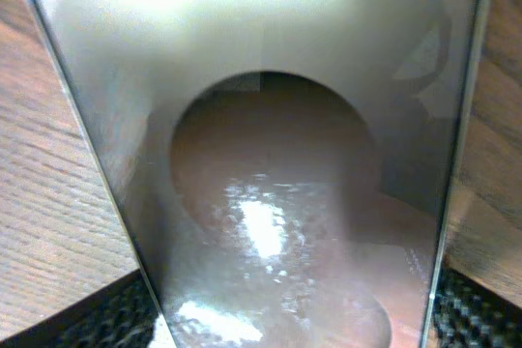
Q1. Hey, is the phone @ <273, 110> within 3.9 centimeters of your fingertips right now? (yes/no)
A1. no

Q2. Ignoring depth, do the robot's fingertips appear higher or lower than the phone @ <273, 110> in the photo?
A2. lower

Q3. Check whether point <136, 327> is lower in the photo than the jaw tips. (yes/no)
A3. yes

